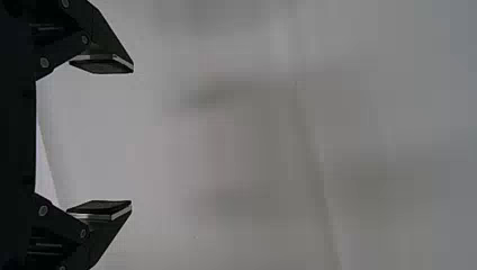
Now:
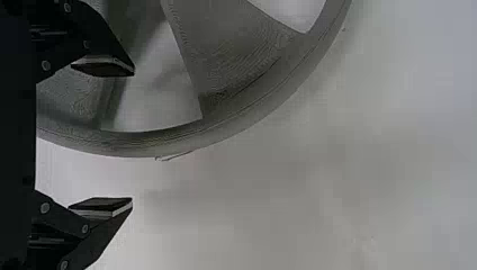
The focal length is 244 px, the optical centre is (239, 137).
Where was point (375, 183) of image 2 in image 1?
[319, 39]
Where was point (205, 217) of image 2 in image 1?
[177, 48]
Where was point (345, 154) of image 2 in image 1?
[300, 11]
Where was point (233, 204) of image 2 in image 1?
[201, 40]
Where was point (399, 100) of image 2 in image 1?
out of view
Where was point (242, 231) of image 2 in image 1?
[205, 63]
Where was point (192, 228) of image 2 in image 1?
[165, 56]
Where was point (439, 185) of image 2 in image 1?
[372, 48]
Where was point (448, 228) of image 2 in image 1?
[372, 85]
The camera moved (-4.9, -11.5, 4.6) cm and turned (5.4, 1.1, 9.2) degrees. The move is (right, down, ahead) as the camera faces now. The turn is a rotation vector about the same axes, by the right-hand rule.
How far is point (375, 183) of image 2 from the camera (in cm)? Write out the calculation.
In image 1: (319, 39)
Lens distortion: small
Corrected for the turn = (319, 39) rotated by (-5.4, -1.1, -9.2) degrees = (297, 55)
Parallax in y = 55 - 183 = -128 px
Pixels from centre = 55 - 137 = -82 px
Depth = (focal length * move down - pixels from centre * move ahead) / parallax = (244 * (-11.5) - (-82) * 4.6) / (-128) = (-2806 - (-377.2)) / (-128) = -2428.8 / (-128) = 19.0 cm
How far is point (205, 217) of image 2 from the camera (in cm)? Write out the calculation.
In image 1: (177, 48)
Lens distortion: small
Corrected for the turn = (177, 48) rotated by (-5.4, -1.1, -9.2) degrees = (162, 84)
Parallax in y = 84 - 217 = -133 px
Pixels from centre = 84 - 137 = -53 px
Depth = (focal length * move down - pixels from centre * move ahead) / parallax = (244 * (-11.5) - (-53) * 4.6) / (-133) = (-2806 - (-243.8)) / (-133) = -2562.2 / (-133) = 19.3 cm
